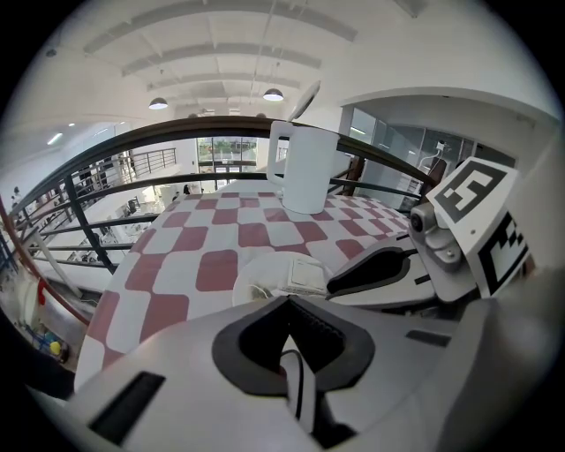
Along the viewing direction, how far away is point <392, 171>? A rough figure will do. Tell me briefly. In this image, the depth of point <392, 171> is roughly 3055 millimeters.
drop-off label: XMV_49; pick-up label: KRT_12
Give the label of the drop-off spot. XMV_49
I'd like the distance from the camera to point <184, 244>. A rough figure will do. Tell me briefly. Along the camera's viewing axis, point <184, 244> is 228 millimeters out.
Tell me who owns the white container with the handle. Can't tell from the photo.
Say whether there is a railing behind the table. Yes, there is.
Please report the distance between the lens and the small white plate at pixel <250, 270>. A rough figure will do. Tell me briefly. The camera is separated from the small white plate at pixel <250, 270> by 186 millimeters.
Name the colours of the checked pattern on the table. The checked pattern is dark red and white.
